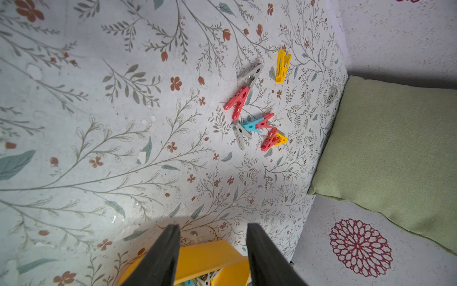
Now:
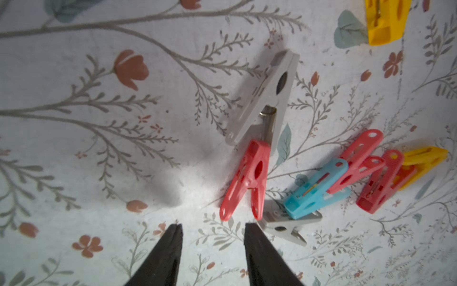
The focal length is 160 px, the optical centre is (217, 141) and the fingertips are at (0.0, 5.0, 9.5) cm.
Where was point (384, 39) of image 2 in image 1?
[279, 81]
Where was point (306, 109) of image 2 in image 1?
[257, 89]
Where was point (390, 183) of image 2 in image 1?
[272, 139]
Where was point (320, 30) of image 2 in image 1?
[266, 67]
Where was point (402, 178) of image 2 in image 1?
[275, 140]
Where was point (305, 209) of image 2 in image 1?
[249, 127]
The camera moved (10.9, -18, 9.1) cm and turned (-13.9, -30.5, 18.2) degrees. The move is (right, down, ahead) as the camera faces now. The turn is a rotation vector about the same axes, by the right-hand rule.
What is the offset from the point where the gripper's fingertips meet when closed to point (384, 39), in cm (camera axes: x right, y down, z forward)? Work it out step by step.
Same point in image 1: (279, 81)
Lens distortion: small
Without the rotation = (279, 81) rotated by (13.9, 30.5, -18.2) degrees = (395, -66)
Shift in y = -66 − 39 = -105 px
Pixels from centre = -66 − 141 = -207 px
Depth = (focal length × move down − pixels from centre × move ahead) ÷ shift = (160 × (-18) − (-207) × 9.1) ÷ (-105) = (-2880 − (-1883.7)) ÷ (-105) = -996.3 ÷ (-105) = 9.5 cm
Right of the camera ≈ 10.0 cm
Down from the camera ≈ -5.7 cm
From the fingertips = (right, down, depth) − fingertips = (10.0, -5.7, 9.5) − (0.0, 5.0, 9.5) = (10.0, -10.7, 0.0) cm
Is that point where the fingertips would close? no
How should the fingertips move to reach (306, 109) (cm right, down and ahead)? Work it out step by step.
Same point in image 1: (257, 89)
Lens distortion: small
Without the rotation = (257, 89) rotated by (13.9, 30.5, -18.2) degrees = (350, -21)
Shift in y = -21 − 109 = -130 px
Pixels from centre = -21 − 141 = -162 px
Depth = (focal length × move down − pixels from centre × move ahead) ÷ shift = (160 × (-18) − (-162) × 9.1) ÷ (-130) = (-2880 − (-1474.2)) ÷ (-130) = -1405.8 ÷ (-130) = 10.8 cm
Right of the camera ≈ 6.1 cm
Down from the camera ≈ -2.0 cm
From the fingertips = (right, down, depth) − fingertips = (6.1, -2.0, 10.8) − (0.0, 5.0, 9.5) = (6.1, -7.0, 1.3) cm
Is that point where the fingertips would close? no
